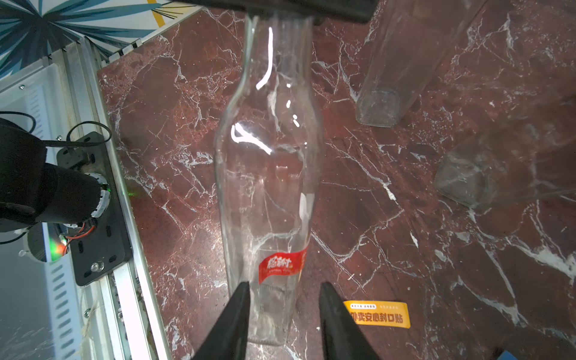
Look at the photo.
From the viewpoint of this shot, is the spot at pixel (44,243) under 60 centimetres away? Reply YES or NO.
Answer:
YES
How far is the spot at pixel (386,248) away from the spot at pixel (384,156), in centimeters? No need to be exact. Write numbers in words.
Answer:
Ten centimetres
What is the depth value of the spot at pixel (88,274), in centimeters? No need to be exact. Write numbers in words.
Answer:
Twenty-six centimetres
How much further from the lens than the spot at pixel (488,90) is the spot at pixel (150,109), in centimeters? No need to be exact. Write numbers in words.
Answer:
Seven centimetres
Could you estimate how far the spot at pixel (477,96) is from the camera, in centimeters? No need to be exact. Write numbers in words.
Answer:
Twenty-six centimetres
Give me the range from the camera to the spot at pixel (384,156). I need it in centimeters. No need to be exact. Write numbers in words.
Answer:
Twenty-five centimetres
